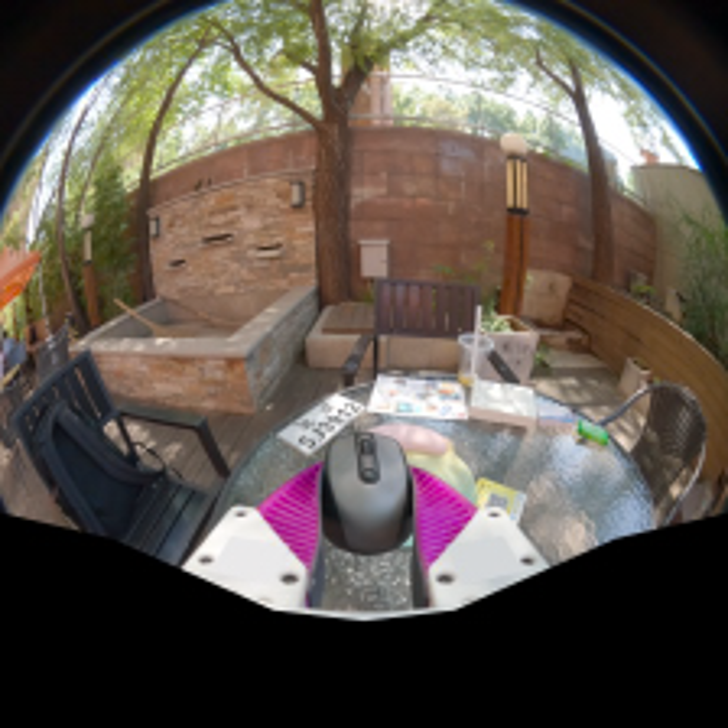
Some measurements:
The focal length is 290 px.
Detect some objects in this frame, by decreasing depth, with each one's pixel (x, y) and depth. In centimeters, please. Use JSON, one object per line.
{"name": "white box", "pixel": [375, 255], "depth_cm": 307.9}
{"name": "white planter", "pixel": [518, 346], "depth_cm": 169.0}
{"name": "brown slatted chair", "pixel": [401, 307], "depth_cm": 128.4}
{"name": "clear plastic cup", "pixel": [466, 342], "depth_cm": 64.5}
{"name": "colorful paper sheet", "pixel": [391, 394], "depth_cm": 63.6}
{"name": "white box", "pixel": [489, 401], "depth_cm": 55.9}
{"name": "white license plate", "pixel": [316, 427], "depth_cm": 53.4}
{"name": "green toy", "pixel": [586, 430], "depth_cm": 45.7}
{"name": "yellow card", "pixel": [489, 492], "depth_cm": 38.2}

